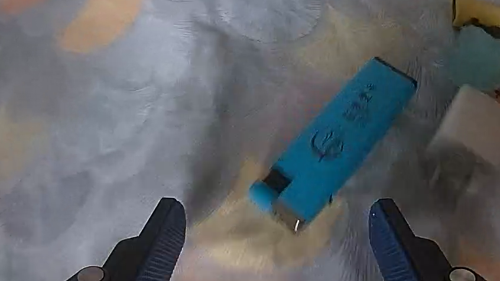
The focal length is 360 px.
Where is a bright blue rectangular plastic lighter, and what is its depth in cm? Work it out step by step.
Pixel: (335, 144)
Edge pixels: (313, 122), (359, 165)
Apparent span = √((359 - 313)² + (165 - 122)²) = 63 px
Physical span ≈ 2.3 cm
Depth = focal length · physical span / apparent span = 360 · 2.3 / 63 = 13.1 cm
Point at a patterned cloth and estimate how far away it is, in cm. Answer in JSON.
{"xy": [92, 72], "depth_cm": 16.2}
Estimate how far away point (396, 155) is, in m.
0.137
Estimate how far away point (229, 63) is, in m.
0.159
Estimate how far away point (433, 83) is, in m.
0.157
